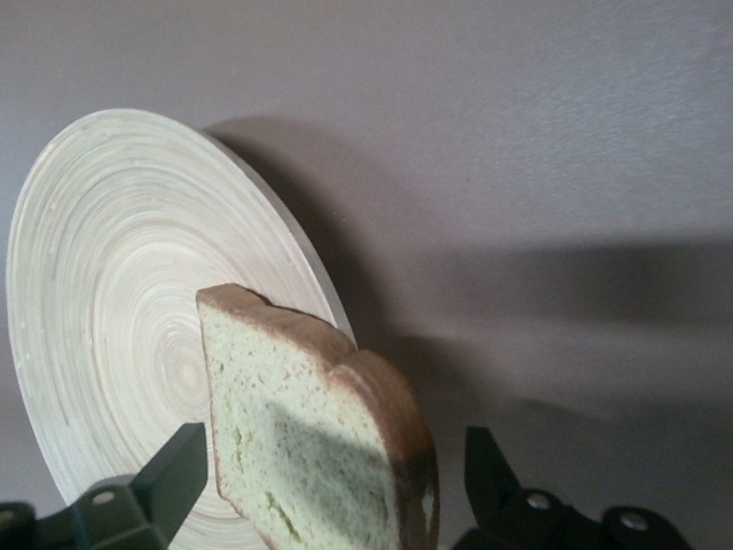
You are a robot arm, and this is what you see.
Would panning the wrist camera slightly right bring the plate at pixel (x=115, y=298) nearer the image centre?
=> no
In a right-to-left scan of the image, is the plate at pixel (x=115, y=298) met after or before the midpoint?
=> after
